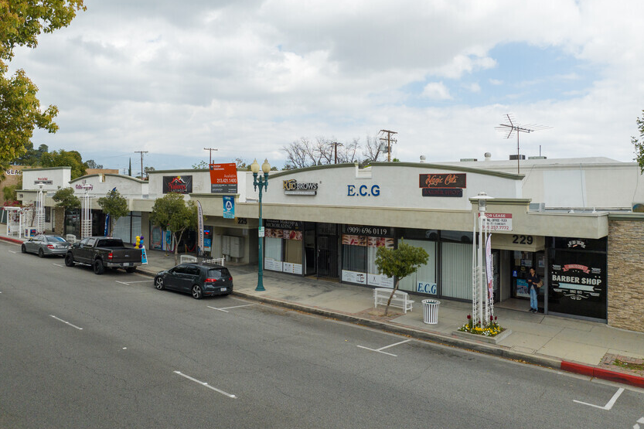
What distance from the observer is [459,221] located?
17.0 meters

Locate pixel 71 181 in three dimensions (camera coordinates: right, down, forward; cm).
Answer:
(-2398, -318, 4312)

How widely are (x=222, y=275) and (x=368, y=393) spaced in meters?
11.2

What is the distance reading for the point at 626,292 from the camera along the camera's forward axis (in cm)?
1465

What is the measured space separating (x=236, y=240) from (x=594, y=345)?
19840 millimetres

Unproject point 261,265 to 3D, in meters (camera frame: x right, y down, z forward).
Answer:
(-2.59, 2.19, 19.31)

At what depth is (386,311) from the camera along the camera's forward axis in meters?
15.9

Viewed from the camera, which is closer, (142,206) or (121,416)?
(121,416)

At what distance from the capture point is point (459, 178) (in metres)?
18.2

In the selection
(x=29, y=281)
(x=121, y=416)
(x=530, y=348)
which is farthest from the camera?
(x=29, y=281)

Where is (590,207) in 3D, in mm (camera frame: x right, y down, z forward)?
(14350, -370, 24150)

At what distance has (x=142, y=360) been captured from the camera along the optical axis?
10798mm

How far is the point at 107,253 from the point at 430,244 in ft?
54.1

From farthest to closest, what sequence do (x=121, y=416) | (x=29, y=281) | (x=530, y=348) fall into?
1. (x=29, y=281)
2. (x=530, y=348)
3. (x=121, y=416)

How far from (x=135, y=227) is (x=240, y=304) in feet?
66.9

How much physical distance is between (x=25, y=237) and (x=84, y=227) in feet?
25.6

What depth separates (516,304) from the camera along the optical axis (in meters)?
18.0

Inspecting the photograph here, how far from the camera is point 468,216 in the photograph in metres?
16.8

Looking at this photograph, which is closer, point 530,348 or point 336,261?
point 530,348

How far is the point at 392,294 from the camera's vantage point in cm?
1658

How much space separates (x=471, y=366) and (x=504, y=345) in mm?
1978

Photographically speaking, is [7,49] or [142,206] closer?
[7,49]

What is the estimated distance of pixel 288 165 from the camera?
7593cm
